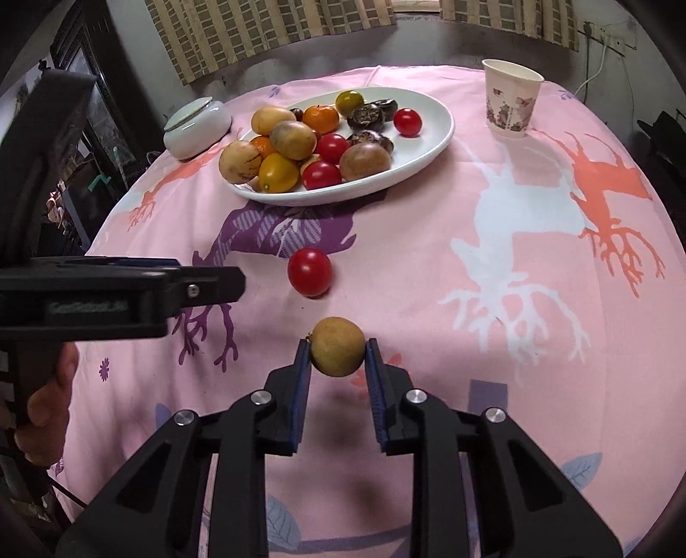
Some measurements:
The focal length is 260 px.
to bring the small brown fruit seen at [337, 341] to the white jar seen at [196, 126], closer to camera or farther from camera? Farther.
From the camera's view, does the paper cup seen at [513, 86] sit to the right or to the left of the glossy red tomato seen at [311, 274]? Right.
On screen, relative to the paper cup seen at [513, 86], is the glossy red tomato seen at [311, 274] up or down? Down.
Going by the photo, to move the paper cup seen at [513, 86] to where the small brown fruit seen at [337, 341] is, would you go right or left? Left.
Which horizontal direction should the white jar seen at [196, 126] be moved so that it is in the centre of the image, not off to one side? Right.
